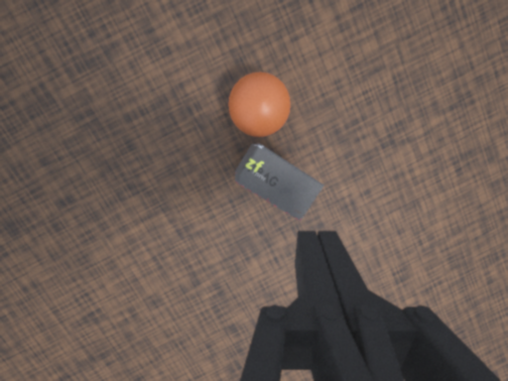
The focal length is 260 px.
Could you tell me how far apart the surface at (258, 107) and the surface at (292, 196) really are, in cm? 5.6
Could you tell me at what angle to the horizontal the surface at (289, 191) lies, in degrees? 0
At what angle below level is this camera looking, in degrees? 79
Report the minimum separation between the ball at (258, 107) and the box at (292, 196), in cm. 0.5
